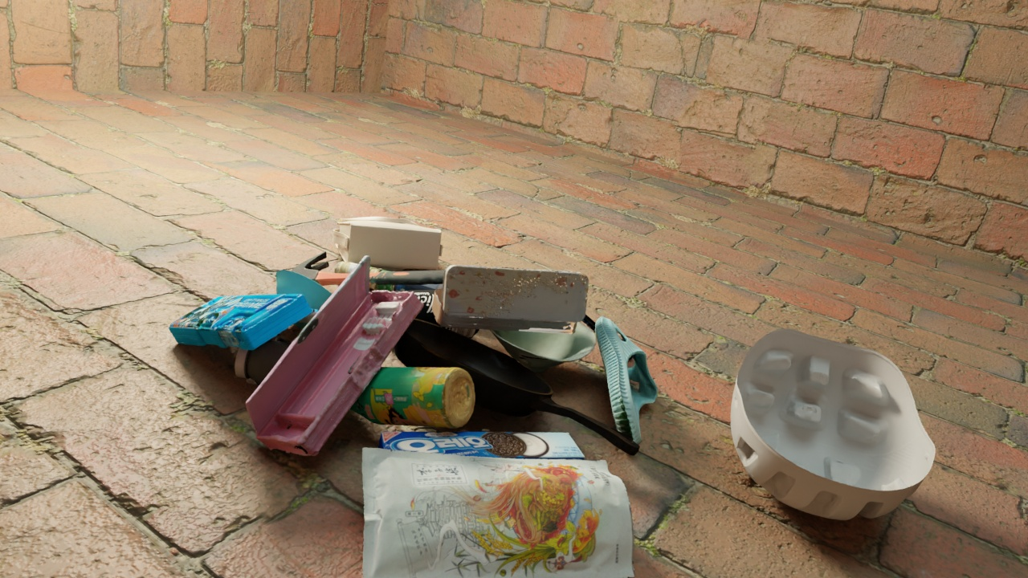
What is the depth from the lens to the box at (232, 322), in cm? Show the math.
Edge pixels: (171, 324), (301, 320)
Physical size across the view ≈ 17.1 cm
Size in pixels = √((301 − 171)² + (324 − 320)²) = 130 px
Focal length ≈ 740 px
Depth = focal length × physical size / size in pixels = 740 × 17.1 / 130 = 97.3 cm
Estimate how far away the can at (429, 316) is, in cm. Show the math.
Edge pixels: (394, 289), (478, 331)
Physical size across the view ≈ 14.5 cm
Size in pixels = √((478 − 394)² + (331 − 289)²) = 94 px
Depth = focal length × physical size / size in pixels = 740 × 14.5 / 94 = 114.1 cm
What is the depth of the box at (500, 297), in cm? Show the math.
Edge pixels: (434, 294), (586, 304)
Physical size across the view ≈ 22.4 cm
Size in pixels = √((586 − 434)² + (304 − 294)²) = 152 px
Depth = focal length × physical size / size in pixels = 740 × 22.4 / 152 = 109.1 cm
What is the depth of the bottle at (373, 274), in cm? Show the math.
Edge pixels: (334, 271), (396, 285)
Physical size across the view ≈ 11.1 cm
Size in pixels = √((396 − 334)² + (285 − 271)²) = 64 px
Depth = focal length × physical size / size in pixels = 740 × 11.1 / 64 = 128.3 cm
